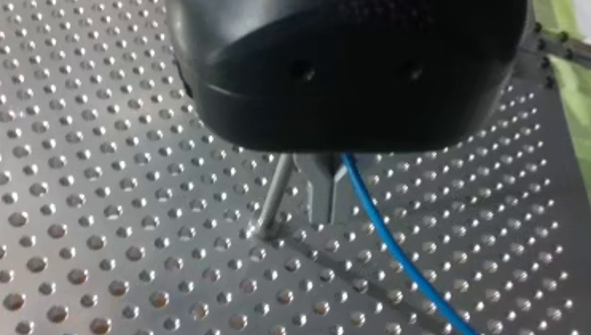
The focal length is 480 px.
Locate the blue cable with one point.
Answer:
[402,259]

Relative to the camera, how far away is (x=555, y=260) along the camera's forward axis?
313 mm

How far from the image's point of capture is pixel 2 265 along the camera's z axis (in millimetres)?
227

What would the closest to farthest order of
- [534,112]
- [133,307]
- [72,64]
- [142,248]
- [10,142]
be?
[133,307] → [142,248] → [10,142] → [72,64] → [534,112]

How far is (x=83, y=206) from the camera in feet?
0.842

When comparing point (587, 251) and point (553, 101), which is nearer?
point (587, 251)

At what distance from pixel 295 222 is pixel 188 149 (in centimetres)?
8.2

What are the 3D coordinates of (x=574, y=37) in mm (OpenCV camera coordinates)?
(288, -134, 509)

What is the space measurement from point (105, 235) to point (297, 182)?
0.115 m

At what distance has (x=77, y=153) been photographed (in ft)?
0.913

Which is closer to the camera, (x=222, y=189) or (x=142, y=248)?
(x=142, y=248)

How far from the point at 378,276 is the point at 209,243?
97 mm

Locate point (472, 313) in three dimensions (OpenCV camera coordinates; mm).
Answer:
(101, 83, 273)

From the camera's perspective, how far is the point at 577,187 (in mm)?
364

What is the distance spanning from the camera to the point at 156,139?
0.301m

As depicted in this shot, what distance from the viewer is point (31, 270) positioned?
0.231 meters

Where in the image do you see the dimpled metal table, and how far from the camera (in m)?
(70, 222), 0.249 m

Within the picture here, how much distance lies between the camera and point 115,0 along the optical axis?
1.212ft

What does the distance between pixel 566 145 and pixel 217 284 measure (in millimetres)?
305
